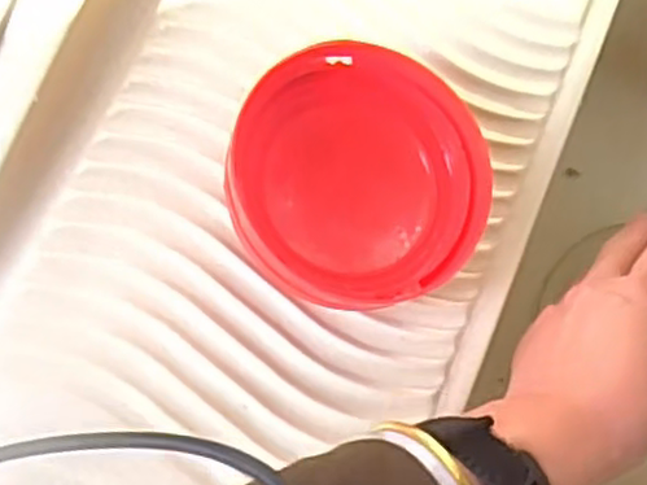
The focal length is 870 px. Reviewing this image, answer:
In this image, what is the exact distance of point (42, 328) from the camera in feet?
1.190

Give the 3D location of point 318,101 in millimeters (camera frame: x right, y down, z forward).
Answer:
(-2, -61, 380)

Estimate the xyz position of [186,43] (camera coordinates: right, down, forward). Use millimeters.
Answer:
(-61, -89, 389)

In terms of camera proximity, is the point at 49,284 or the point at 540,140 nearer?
the point at 49,284

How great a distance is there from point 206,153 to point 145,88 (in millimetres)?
39

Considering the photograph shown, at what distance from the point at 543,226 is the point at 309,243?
27.6cm

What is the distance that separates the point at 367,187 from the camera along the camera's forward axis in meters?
0.383

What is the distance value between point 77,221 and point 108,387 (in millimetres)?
71

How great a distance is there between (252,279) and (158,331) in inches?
1.77

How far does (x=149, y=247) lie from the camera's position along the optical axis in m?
0.373

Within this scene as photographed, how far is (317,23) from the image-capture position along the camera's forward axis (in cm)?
40.4

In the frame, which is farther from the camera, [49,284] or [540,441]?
[49,284]

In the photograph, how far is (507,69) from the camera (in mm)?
423

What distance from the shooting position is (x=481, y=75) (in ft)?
1.373

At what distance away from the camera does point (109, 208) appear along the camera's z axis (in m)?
0.373

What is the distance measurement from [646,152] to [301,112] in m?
0.326

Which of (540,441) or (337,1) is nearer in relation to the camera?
(540,441)

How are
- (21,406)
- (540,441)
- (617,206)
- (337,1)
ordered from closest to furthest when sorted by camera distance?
(540,441) → (21,406) → (337,1) → (617,206)

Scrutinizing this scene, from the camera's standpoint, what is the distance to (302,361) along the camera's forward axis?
377 mm

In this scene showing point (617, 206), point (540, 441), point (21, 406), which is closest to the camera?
point (540, 441)

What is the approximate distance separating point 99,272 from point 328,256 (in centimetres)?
9.7

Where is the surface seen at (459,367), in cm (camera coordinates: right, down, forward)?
(6.2, 5.7, 39.5)

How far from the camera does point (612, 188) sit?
61.2cm
